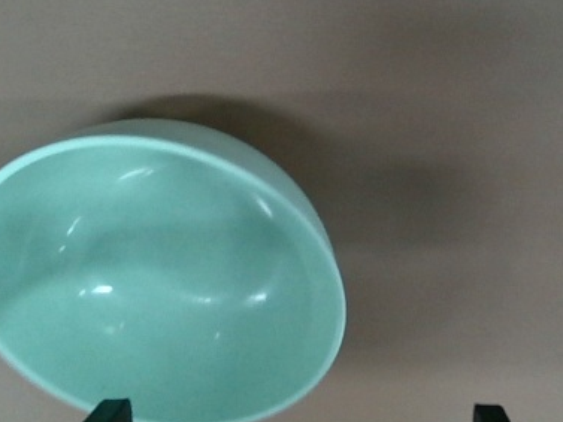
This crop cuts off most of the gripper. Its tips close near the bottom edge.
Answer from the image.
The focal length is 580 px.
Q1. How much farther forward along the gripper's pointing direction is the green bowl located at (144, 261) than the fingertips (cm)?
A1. About 8.4 cm, forward only.

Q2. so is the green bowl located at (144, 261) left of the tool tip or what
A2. yes

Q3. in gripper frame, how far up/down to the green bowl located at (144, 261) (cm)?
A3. You'd move 2.6 cm up.

